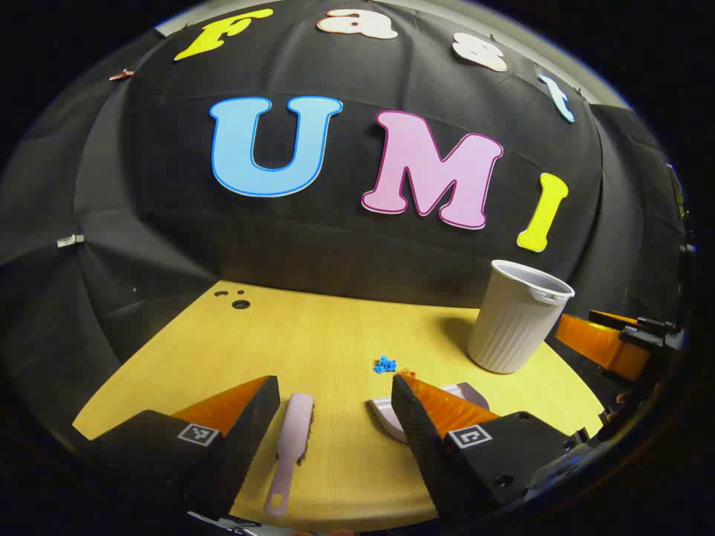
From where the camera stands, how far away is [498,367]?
0.430 m

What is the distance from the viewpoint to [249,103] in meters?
0.406

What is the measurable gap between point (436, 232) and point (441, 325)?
0.984 feet

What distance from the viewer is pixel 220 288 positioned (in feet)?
2.208

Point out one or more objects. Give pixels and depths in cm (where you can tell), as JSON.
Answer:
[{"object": "broom", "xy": [292, 439]}, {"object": "worktop", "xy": [318, 335], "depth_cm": 53.6}]

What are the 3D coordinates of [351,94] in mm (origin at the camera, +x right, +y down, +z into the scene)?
(2, -474, 431)

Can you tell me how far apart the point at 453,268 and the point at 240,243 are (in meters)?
0.631

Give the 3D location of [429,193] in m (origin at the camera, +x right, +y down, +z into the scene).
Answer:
(0.188, -0.216, 0.565)

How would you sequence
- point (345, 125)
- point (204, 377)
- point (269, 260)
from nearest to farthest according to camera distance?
1. point (204, 377)
2. point (345, 125)
3. point (269, 260)

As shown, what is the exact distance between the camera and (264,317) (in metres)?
0.567

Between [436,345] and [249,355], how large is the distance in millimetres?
438

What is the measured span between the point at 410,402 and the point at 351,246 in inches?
21.69

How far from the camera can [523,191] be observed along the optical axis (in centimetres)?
52.7

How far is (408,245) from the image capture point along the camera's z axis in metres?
0.645

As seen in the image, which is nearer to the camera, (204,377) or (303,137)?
(204,377)

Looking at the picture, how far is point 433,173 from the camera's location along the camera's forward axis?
53.9cm

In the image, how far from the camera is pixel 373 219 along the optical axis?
0.606m

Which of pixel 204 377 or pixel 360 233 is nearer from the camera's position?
pixel 204 377
